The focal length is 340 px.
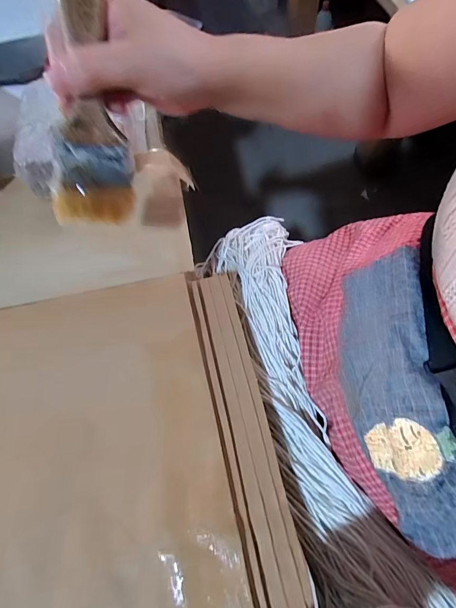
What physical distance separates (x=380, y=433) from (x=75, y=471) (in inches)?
9.10

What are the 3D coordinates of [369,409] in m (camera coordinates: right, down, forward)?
(0.114, 0.080, 0.277)

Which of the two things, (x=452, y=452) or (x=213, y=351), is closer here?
(x=452, y=452)

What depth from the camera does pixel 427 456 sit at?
0.239 m

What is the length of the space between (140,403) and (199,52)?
0.270 metres

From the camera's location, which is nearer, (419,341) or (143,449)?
(419,341)

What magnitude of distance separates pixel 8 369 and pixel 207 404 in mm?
168

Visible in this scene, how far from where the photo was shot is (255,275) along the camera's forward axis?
0.393 metres

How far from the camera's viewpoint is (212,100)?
238 millimetres

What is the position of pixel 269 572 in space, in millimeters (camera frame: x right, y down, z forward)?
(32, 192, 274)

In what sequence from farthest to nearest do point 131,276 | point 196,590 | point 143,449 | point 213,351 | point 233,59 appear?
point 131,276 > point 213,351 > point 143,449 > point 196,590 > point 233,59

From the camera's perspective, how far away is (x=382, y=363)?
0.859ft

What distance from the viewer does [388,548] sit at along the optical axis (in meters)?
0.332

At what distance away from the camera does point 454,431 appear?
9.17 inches

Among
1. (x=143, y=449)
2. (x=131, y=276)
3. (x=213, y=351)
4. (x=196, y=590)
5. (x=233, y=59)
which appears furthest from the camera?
(x=131, y=276)

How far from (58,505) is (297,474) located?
0.667 ft

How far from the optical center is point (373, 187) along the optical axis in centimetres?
115.4

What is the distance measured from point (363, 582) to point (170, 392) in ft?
0.769

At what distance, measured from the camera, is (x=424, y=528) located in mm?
261

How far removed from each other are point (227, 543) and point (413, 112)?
0.373m

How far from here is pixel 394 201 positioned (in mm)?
1166

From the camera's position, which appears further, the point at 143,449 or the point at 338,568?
the point at 338,568

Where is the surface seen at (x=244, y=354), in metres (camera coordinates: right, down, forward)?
(0.017, 0.043, 0.328)
